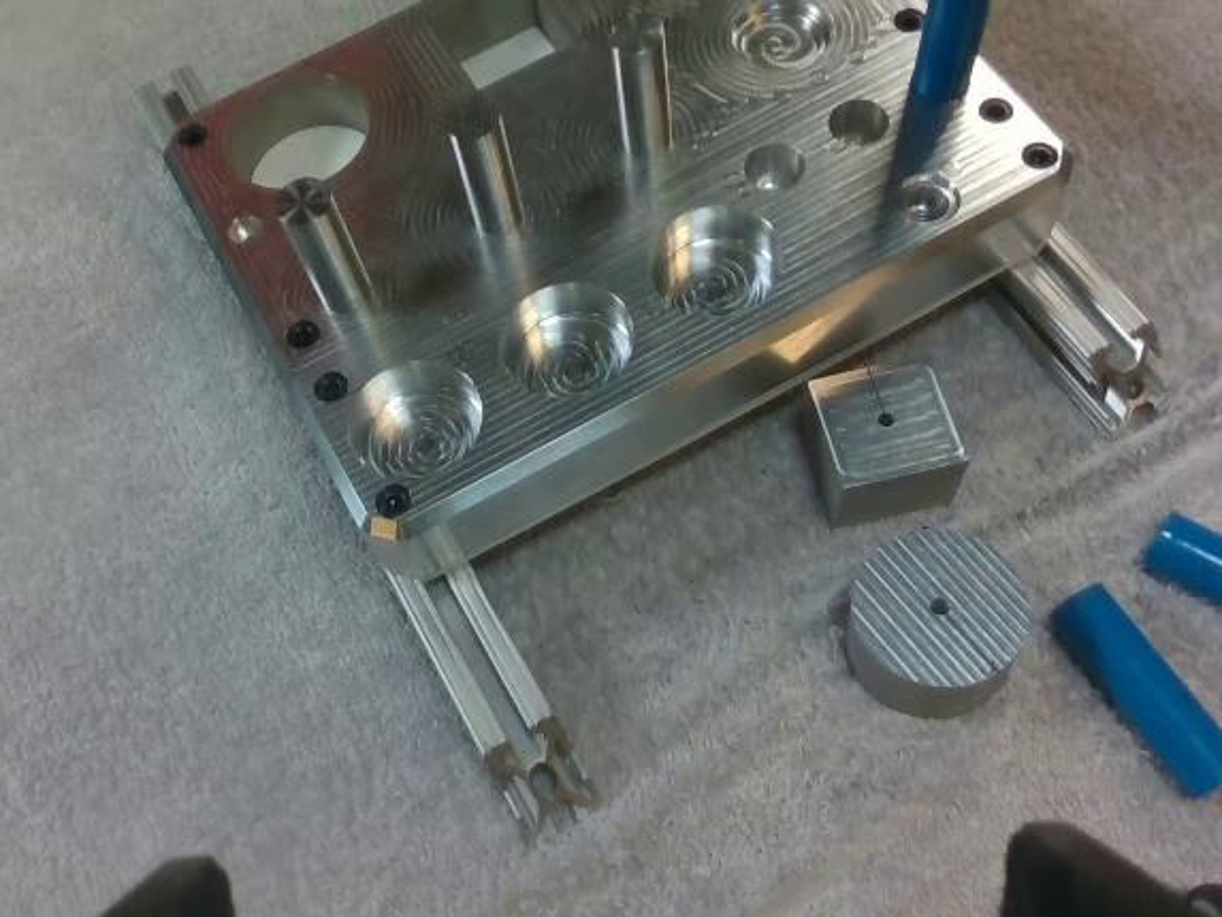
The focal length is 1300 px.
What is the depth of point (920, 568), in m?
0.378
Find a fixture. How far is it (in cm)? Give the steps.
Pixel: (604, 280)
Opposite edges: (326, 465), (1023, 100)
Apparent size = √((1023 − 326)² + (465 − 100)²) = 787 px
Real size ≈ 24.4 cm
Distance from the camera = focal length × real size ÷ apparent size = 1300 × 24.4 ÷ 787 = 40.3 cm
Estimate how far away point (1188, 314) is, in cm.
43.5
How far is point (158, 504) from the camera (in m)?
0.450
